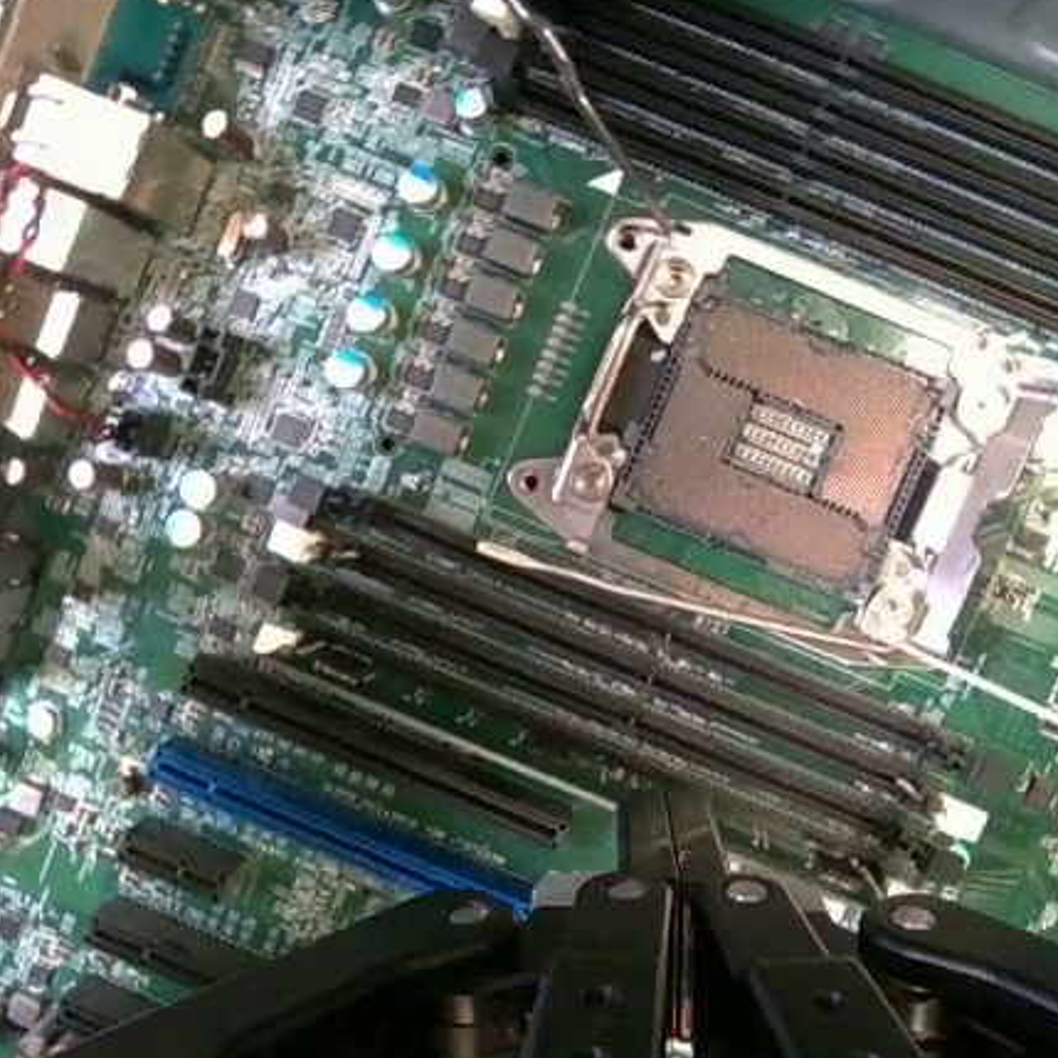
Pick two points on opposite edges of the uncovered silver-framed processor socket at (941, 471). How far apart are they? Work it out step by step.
True size ≈ 7.0 cm
Edge pixels: (878, 640), (995, 331)
Size in pixels = √((995 − 878)² + (640 − 331)²) = 330 px
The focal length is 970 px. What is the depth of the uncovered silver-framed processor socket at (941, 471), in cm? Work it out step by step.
Distance from the camera = focal length × true size ÷ size in pixels = 970 × 7.0 ÷ 330 = 20.6 cm
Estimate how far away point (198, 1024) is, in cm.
8.3
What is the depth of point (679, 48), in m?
0.204
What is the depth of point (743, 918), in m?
0.106
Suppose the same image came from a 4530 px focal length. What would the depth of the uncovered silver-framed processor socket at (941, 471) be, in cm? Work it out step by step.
Distance from the camera = focal length × true size ÷ size in pixels = 4530 × 7.0 ÷ 330 = 96.1 cm
